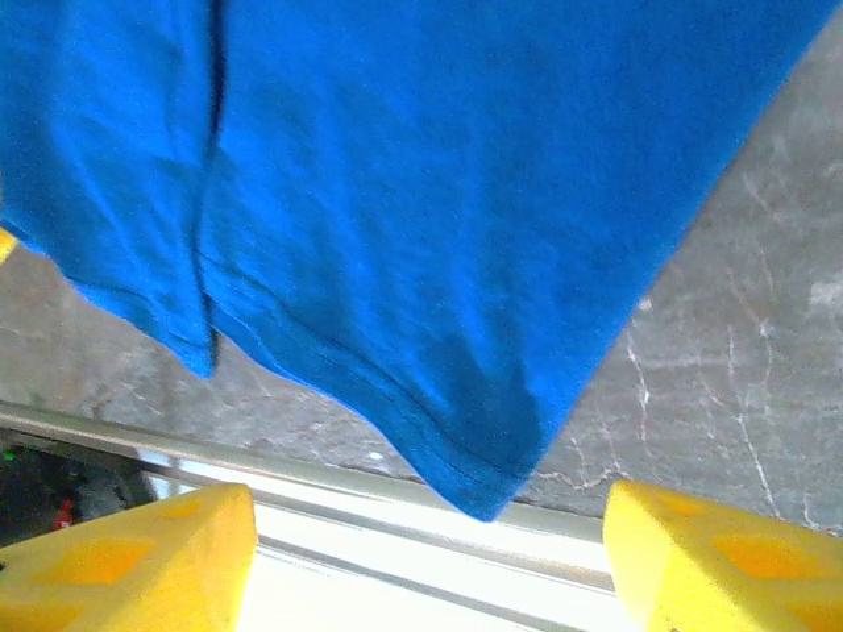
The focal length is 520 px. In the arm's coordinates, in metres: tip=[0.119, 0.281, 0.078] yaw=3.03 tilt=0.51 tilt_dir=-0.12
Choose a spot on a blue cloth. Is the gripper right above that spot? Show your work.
Blue cloth: at (423, 200)
Spot straight below the gripper: (533, 359)
Gap right in the picture: about -0.032 m
Gap up in the picture: about 0.041 m
Picture right, in the arm's axes = (cos(yaw), sin(yaw)) = (cos(3.03), sin(3.03)) = (-0.994, 0.111)
Picture up, in the arm's axes = (-sin(yaw), cos(yaw)) = (-0.111, -0.994)
Move = gap right * picture right + gap up * picture up = -0.032 * (-0.994, 0.111) + 0.041 * (-0.111, -0.994) = (0.027, -0.044) m
Target = tip + move = (0.119, 0.281) + (0.027, -0.044) = (0.146, 0.237) m
Distance to move = sqrt(0.027^2 + (-0.044)^2) = 0.052 m
Lined up (within 0.02 m)? 0.052 >= 0.02, so no
